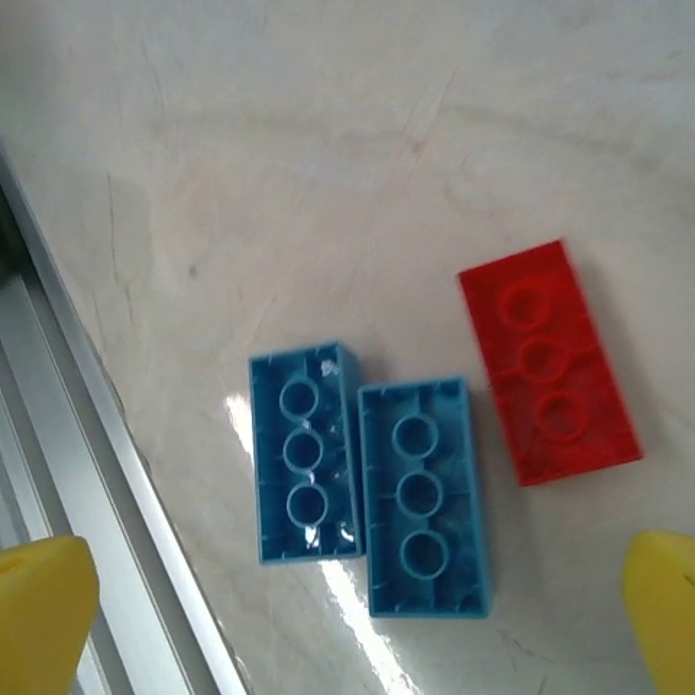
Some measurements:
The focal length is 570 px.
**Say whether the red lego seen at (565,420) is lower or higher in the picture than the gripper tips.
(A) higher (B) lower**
(A) higher

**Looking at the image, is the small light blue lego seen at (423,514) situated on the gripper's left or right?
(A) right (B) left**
(A) right

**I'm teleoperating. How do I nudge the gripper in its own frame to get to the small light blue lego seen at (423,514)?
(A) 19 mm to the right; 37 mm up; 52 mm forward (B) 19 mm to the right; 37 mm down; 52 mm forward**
(B) 19 mm to the right; 37 mm down; 52 mm forward

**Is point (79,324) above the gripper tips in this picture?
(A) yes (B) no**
(A) yes

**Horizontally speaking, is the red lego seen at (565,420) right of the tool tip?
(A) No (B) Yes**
(B) Yes

